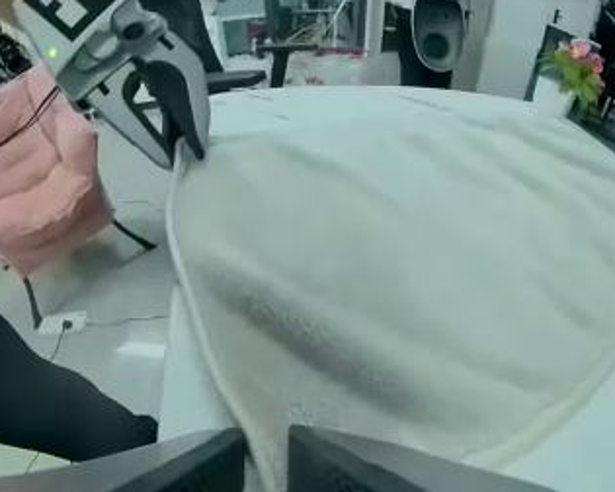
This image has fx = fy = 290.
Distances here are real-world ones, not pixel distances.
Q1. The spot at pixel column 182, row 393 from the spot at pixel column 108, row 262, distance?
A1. about 1351 millimeters

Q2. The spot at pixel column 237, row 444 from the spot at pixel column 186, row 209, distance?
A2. about 171 millimeters

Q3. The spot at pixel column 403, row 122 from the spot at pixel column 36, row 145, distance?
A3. about 1450 millimeters

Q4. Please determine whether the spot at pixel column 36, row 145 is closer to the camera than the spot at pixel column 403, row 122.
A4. no

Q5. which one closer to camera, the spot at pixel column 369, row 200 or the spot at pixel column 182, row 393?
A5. the spot at pixel column 182, row 393

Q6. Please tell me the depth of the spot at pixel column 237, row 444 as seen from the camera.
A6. about 91 millimeters

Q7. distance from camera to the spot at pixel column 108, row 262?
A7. about 1168 millimeters

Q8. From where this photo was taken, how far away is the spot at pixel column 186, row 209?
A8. about 212 millimeters

